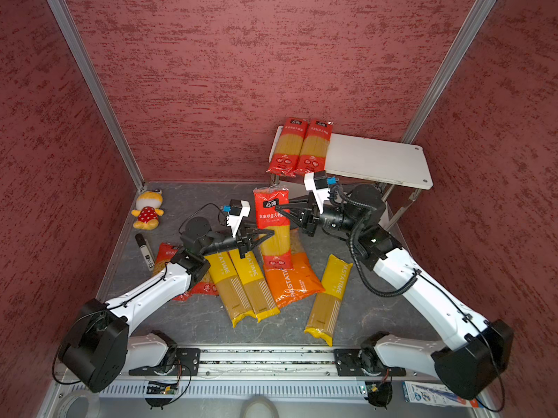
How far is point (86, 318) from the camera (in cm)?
42.3
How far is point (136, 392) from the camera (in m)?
0.711
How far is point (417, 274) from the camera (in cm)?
47.6
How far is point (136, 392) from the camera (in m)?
0.711
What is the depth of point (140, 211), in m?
1.057
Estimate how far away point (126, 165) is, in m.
1.142
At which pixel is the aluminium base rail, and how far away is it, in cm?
(236, 373), 74.2 cm
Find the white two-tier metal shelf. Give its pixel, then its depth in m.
(381, 163), 1.327 m
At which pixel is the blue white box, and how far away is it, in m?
(415, 392), 0.701 m
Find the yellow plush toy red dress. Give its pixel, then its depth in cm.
(148, 211), 104.4 cm
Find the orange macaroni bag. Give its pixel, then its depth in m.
(300, 280), 0.883 m
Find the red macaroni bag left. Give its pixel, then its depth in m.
(206, 286), 0.870 m
